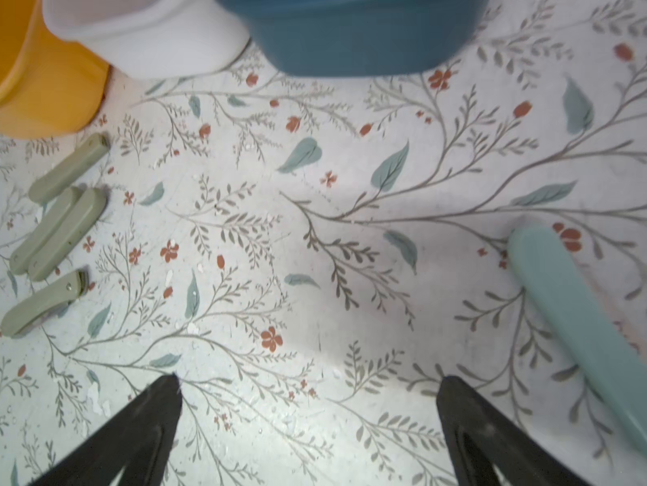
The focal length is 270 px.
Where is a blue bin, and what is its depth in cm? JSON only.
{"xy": [319, 37], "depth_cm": 14.4}
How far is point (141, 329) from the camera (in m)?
0.21
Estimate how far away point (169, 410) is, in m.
0.09
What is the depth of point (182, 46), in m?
0.19
